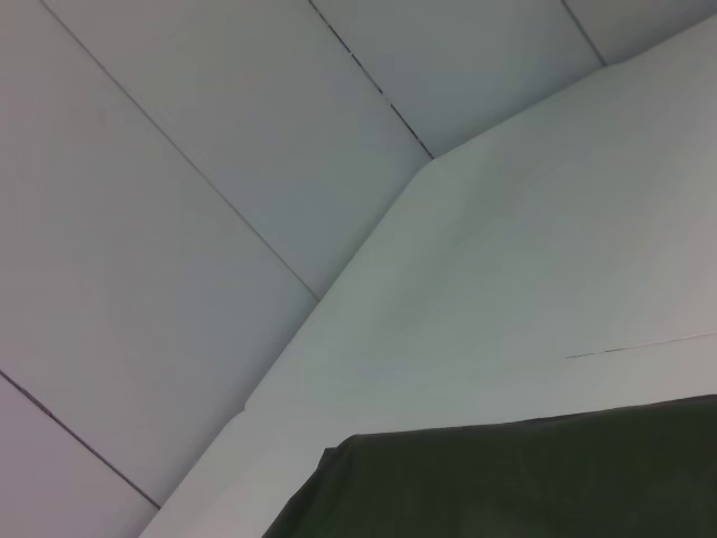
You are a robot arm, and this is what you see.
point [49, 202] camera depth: 872 mm.
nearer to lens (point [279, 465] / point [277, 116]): Point [279, 465].
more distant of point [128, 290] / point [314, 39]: Point [314, 39].
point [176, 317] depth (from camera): 948 mm.
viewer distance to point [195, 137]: 1009 mm.
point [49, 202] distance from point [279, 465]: 454 mm.
